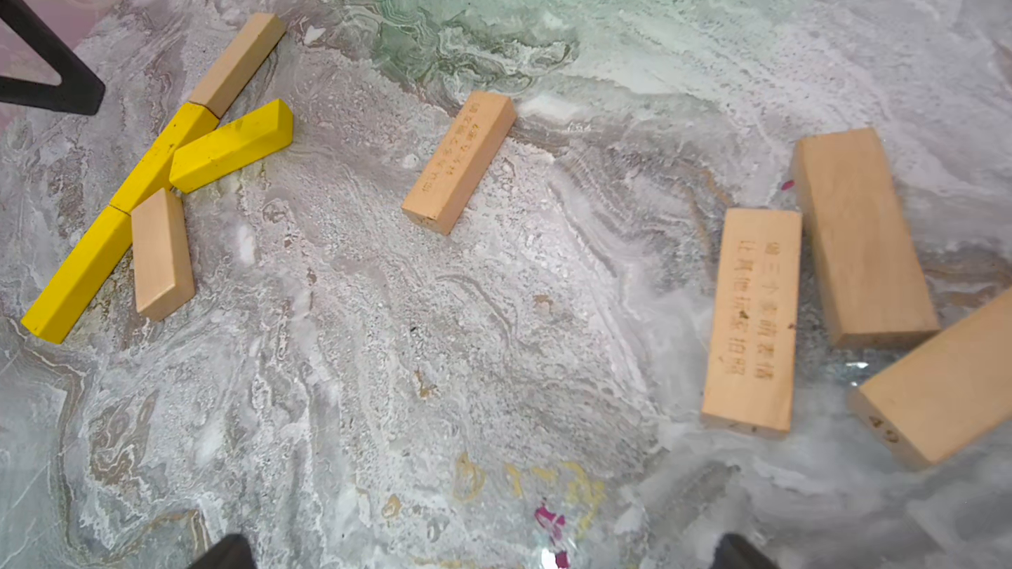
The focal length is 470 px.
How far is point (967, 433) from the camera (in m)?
0.130
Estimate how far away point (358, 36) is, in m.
0.346
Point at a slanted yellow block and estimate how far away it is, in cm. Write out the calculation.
Pixel: (258, 134)
Opposite edges: (170, 178), (292, 117)
Size in pixels = sqrt((292 - 170)^2 + (178 - 117)^2) = 136 px
Physical size ≈ 9.5 cm
Distance = focal length * physical size / size in pixels = 470 * 9.5 / 136 = 32.8 cm
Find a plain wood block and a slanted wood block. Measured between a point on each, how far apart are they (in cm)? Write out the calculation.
Plain wood block: at (749, 379), depth ≈ 15.4 cm
Slanted wood block: at (871, 280), depth ≈ 15.4 cm
Difference in the image plane ≈ 5.0 cm
Depth difference = 15.4 - 15.4 = 0.0 cm
Straight-line distance = sqrt(difference in the image plane^2 + depth difference^2) = sqrt(5.0^2 + 0.0^2) = 5.0 cm
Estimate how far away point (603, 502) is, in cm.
16.6
